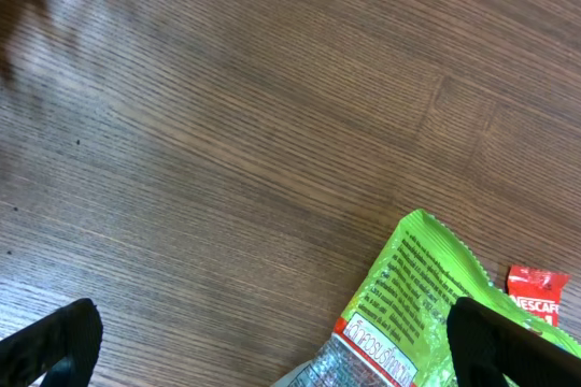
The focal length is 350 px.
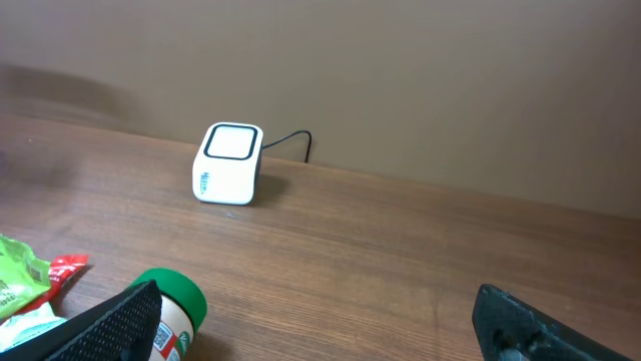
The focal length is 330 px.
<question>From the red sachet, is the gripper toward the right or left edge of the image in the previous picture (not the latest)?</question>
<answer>Left.</answer>
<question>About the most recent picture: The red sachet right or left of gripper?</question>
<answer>Left.</answer>
